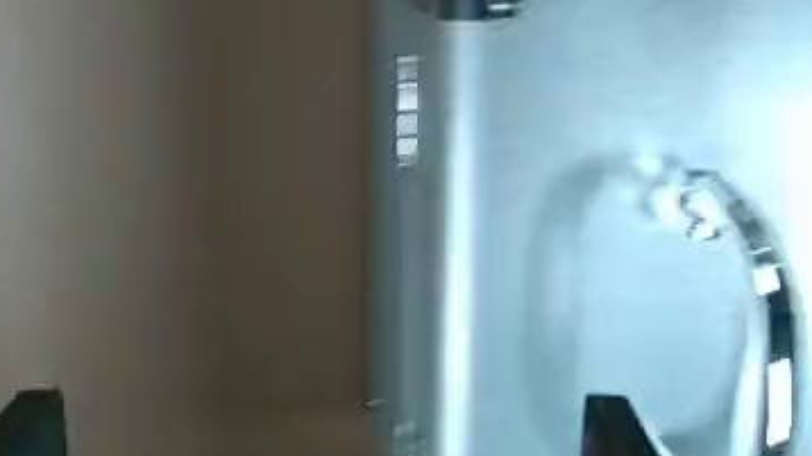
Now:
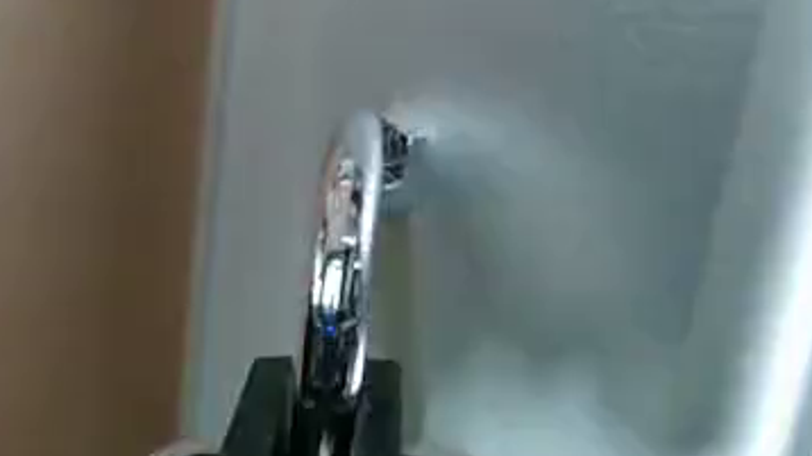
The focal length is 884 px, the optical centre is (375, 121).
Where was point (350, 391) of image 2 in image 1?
moved
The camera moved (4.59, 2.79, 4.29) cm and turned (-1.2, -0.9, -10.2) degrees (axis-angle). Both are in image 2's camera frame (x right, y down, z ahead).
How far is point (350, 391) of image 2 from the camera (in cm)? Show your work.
Match in image 1: it moved, so can't triangulate
Depth by eye ≈ 13.2 cm
